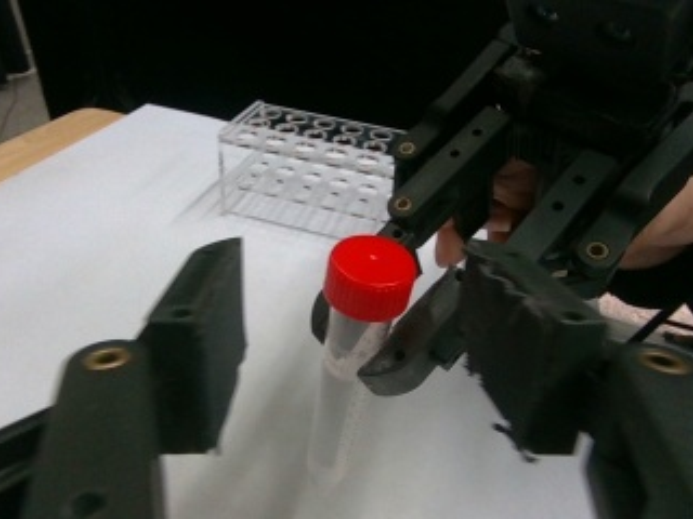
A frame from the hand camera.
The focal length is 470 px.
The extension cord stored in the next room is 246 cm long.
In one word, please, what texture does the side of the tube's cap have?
Ridged

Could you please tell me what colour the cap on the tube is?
The cap on the tube is red.

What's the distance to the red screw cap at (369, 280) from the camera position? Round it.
11 centimeters

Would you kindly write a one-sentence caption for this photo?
A black robotic gripper holds a clear tube with a red cap near a transparent rack on a white surface.

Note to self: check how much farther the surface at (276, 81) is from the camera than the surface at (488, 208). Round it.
83 centimeters

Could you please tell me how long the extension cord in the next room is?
246 cm

